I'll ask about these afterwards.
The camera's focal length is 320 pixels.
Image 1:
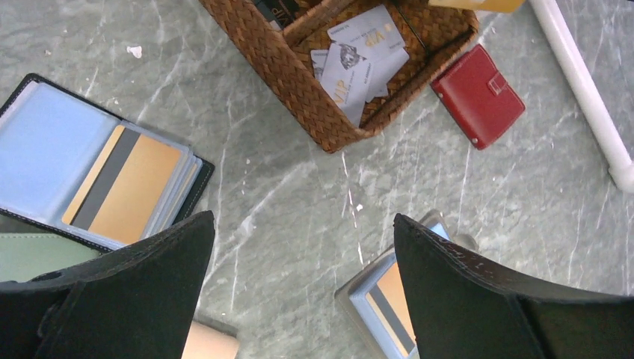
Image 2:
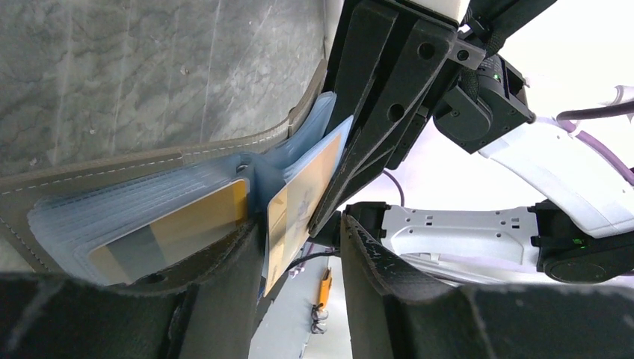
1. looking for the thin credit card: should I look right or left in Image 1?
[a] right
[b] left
[b]
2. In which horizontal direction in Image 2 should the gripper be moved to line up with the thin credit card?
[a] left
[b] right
[a]
